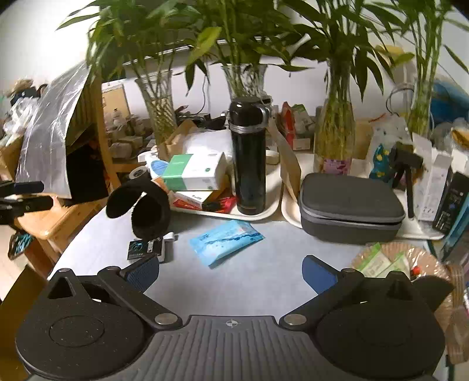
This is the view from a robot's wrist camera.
The grey zip case at pixel (x=350, y=204) is placed, relative to the tall black flask, to the right in this shot.
Vertical direction of the tall black flask from the blue packet in the frame: up
Which way the grey zip case at pixel (x=350, y=204) moves to reach the blue packet, left or right in the image: left.
Since the cream tray at pixel (x=272, y=202) won't move, the grey zip case at pixel (x=350, y=204) must go to the left in the image to meet it.
